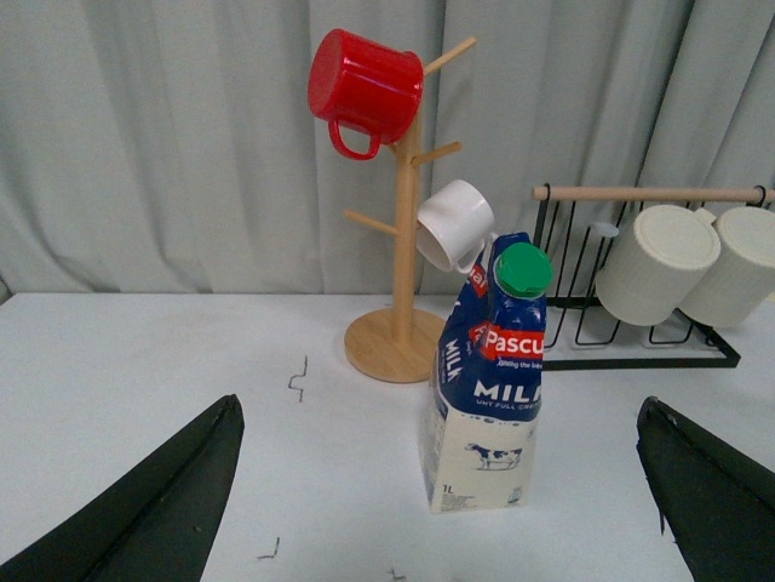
Question: Identify whether the cup located at (365, 87) is left or right of the gripper in the image.
Answer: left

Question: How far forward must the end effector still travel before its fingertips come level with the cup located at (365, 87)? (Unit: centimetres) Leave out the unit.
Answer: 31.0

